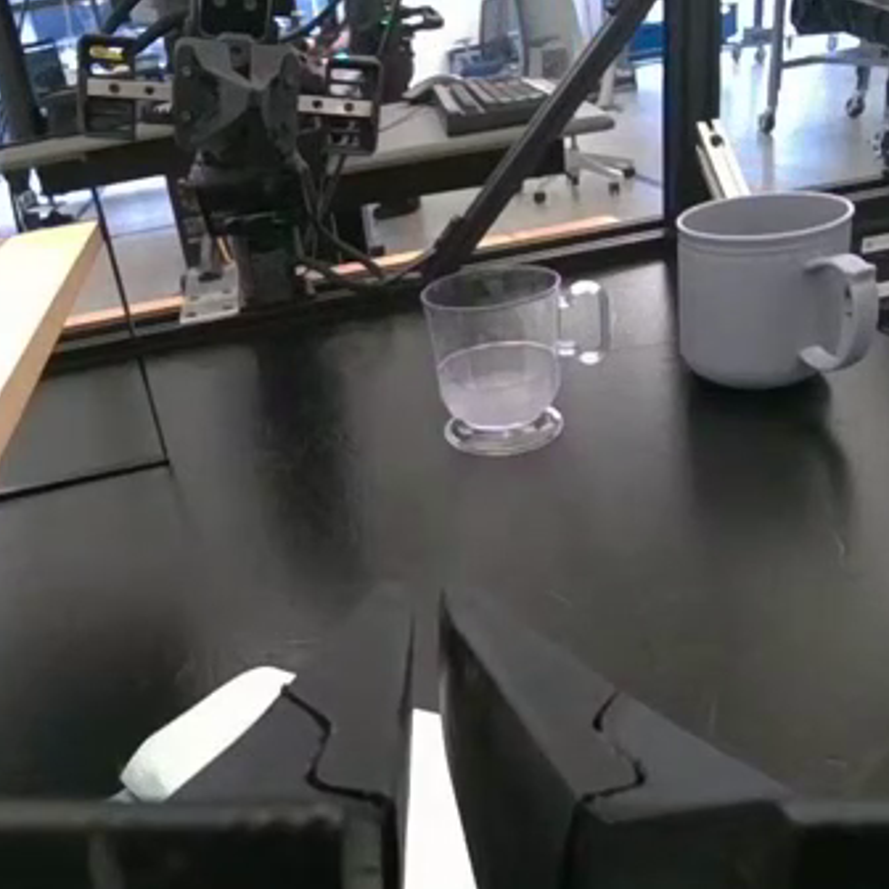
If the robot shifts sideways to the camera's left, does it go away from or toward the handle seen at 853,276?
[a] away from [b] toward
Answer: a
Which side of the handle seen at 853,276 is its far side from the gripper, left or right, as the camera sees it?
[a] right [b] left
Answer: a
